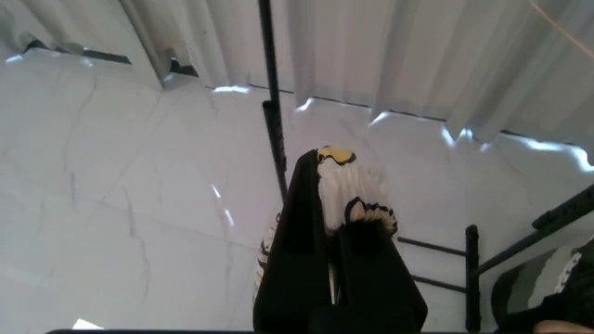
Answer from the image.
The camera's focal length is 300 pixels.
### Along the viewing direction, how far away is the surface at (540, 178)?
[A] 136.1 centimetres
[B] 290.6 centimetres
A

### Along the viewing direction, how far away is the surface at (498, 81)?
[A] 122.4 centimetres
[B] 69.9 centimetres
A

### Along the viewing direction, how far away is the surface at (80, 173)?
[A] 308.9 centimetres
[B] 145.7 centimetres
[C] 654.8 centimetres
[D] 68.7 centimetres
B

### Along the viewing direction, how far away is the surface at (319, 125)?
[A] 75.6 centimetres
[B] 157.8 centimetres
B

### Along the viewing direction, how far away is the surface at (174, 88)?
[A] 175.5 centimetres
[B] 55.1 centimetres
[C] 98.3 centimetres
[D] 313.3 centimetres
A

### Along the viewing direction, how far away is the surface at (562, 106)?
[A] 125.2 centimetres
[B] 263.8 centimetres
A

